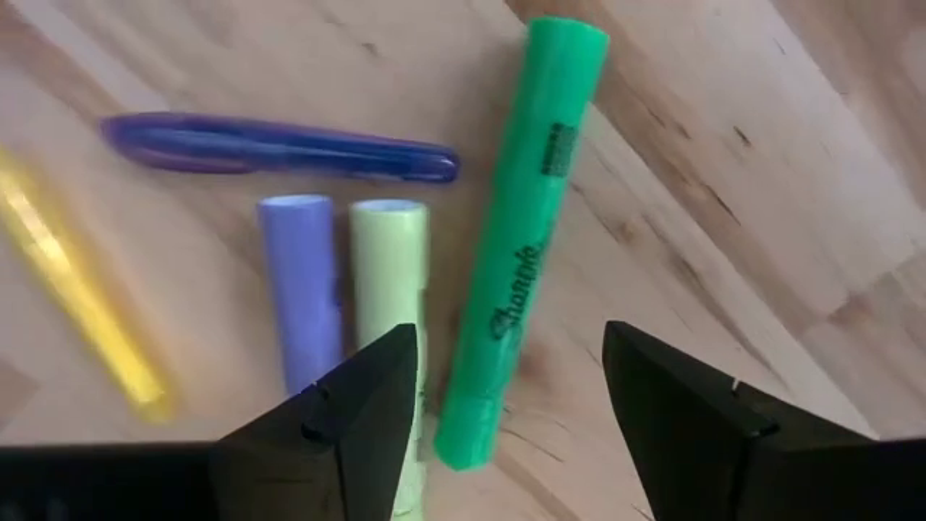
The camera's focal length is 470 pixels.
To set a block down between the green marker at (517,248) and the purple pen at (275,148) in the image, which side of the purple pen at (275,148) should it go on, left or right? Answer: Right
Suppose a grasp at the current spot misses the purple pen at (275,148). Seen from the camera, which side of the purple pen at (275,148) did the empty grasp land on, right or left? Answer: Right
Sweeping a ruler's edge bottom-to-top across the picture, which object does it meet first, the purple pen at (275,148) or the green marker at (517,248)? Answer: The green marker
